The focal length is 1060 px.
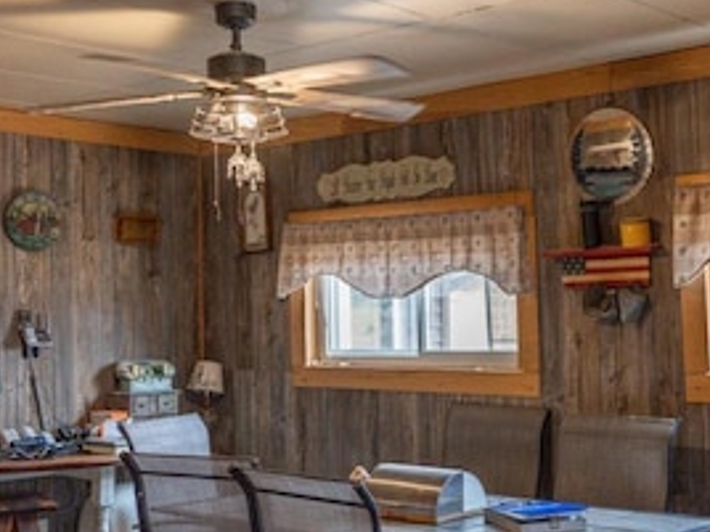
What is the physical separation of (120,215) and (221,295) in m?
0.71

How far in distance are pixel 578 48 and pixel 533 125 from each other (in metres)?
0.56

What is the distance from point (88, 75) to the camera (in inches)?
181

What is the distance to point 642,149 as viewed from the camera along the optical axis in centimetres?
423

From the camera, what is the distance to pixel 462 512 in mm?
3684

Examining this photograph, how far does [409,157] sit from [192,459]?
221 centimetres

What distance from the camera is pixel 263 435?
5737 millimetres

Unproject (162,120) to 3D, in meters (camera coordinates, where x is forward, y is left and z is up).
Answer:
(5.66, 1.00, 0.77)

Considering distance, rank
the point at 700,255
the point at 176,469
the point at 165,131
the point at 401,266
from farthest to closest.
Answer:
the point at 165,131, the point at 401,266, the point at 700,255, the point at 176,469

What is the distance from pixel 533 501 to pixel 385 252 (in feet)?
5.35

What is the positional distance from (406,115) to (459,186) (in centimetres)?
135

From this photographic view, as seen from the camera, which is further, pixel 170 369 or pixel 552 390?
pixel 170 369

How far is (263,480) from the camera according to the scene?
2.97 metres

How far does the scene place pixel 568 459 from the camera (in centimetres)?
418

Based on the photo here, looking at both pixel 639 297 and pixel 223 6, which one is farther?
pixel 639 297

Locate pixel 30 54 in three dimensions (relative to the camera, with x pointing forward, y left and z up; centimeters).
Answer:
(420, 124, 82)

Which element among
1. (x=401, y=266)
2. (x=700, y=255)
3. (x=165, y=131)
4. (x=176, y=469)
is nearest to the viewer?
(x=176, y=469)

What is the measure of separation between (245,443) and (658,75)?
3.01 meters

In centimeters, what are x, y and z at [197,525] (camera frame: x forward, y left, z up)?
(343, 50, -83)

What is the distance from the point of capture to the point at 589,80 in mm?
4445

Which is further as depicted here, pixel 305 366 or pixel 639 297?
pixel 305 366

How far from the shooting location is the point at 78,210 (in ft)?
18.4

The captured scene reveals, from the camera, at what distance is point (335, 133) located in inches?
215
